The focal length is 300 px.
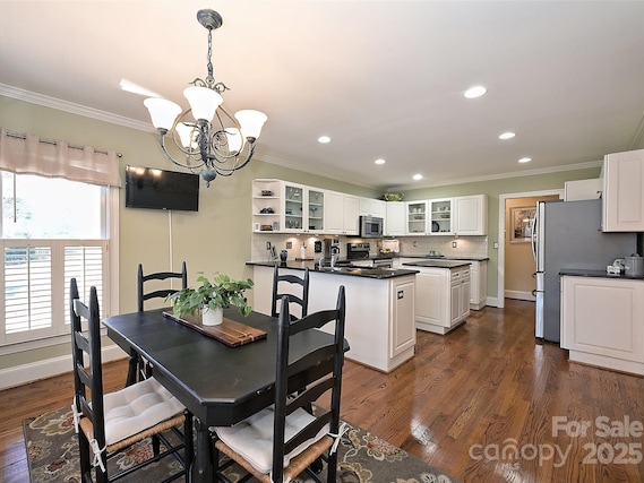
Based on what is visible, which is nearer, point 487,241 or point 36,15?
point 36,15

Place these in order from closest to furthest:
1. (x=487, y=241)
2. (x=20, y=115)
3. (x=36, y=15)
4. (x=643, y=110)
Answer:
(x=36, y=15), (x=20, y=115), (x=643, y=110), (x=487, y=241)

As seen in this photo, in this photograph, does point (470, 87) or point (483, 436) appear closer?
point (483, 436)

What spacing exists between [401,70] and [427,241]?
5.00 m

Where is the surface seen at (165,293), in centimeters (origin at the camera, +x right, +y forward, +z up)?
(-126, 236, -42)

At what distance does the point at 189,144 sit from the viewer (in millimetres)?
2185

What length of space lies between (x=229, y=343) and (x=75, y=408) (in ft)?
2.69

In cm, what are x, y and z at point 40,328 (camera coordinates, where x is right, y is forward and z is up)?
(-251, 255, -77)

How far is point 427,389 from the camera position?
8.86 feet

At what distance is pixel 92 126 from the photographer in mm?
2835

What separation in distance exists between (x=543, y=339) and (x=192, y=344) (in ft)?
14.2

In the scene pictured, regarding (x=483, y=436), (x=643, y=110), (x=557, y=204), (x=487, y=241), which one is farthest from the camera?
(x=487, y=241)

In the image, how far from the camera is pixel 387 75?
2.29 meters

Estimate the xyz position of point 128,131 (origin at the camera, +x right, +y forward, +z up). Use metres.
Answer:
(-2.05, 3.08, 1.16)

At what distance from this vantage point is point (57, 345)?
2.68 m

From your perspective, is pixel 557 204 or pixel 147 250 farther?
pixel 557 204

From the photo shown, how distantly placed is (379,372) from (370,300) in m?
0.71

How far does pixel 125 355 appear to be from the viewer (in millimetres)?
3127

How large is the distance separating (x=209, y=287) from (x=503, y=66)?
98.0 inches

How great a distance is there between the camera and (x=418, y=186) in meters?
6.77

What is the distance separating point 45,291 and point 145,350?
1.95m

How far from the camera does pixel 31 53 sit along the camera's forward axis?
76.6 inches

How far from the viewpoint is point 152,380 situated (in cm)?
171
